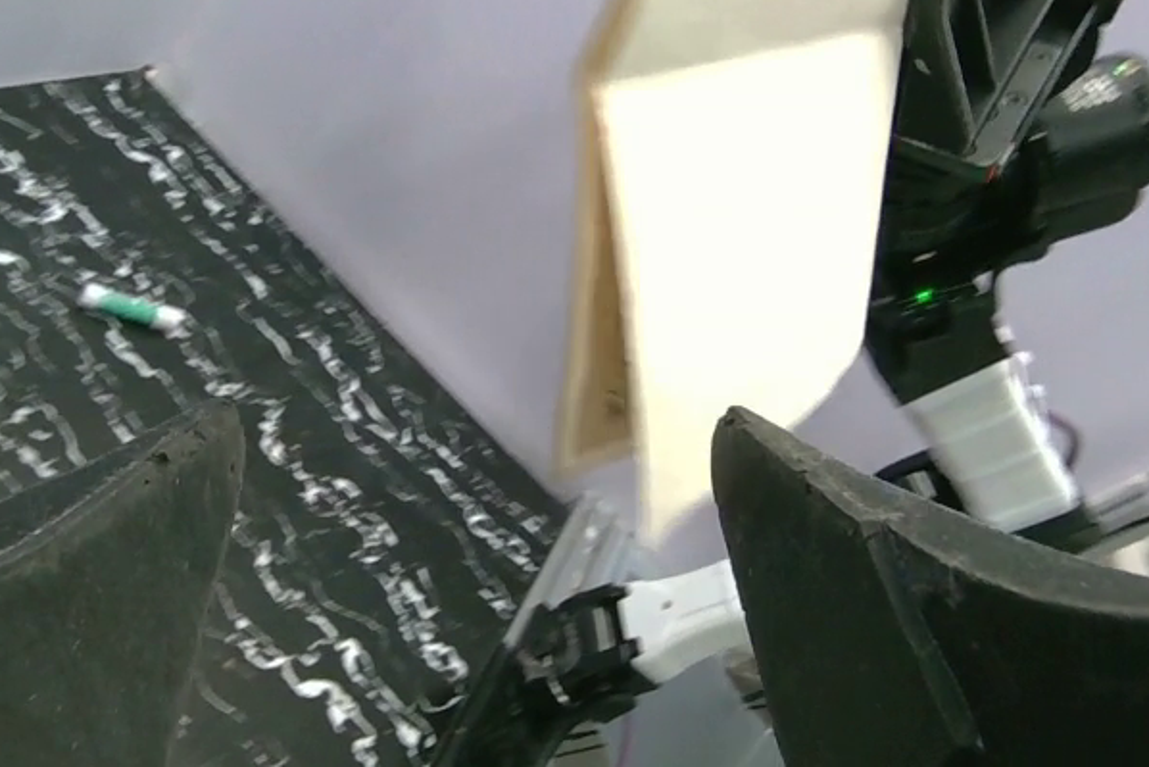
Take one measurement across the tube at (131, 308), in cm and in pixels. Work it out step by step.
Real span ~ 8.8 cm
Endpoints: (81, 294), (182, 324)
Apparent span = sqrt((182 - 81)**2 + (324 - 294)**2) = 105 px
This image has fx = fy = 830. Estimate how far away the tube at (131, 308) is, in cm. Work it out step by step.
Depth = focal length * real span / apparent span = 830 * 8.8 / 105 = 69.6 cm
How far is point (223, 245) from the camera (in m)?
0.854
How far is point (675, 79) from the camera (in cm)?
15.2
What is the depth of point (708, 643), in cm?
61.6
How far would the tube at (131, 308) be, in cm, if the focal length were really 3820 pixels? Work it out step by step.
Depth = focal length * real span / apparent span = 3820 * 8.8 / 105 = 320.2 cm
